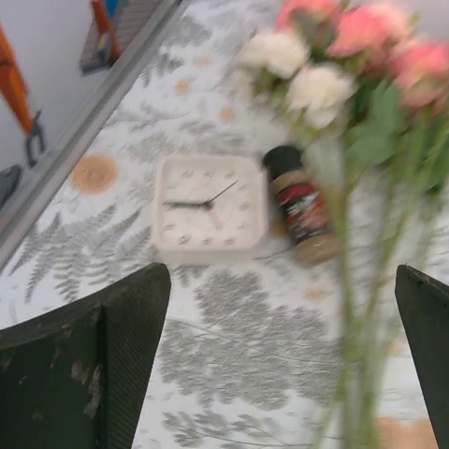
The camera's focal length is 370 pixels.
Give the straight-line distance between the small dark-capped jar and the tool tip. Answer in inches. Just the number.
Answer: 6.3
Say how far the tool tip is from the white square clock. Answer in inches. Just the number.
Answer: 6.4
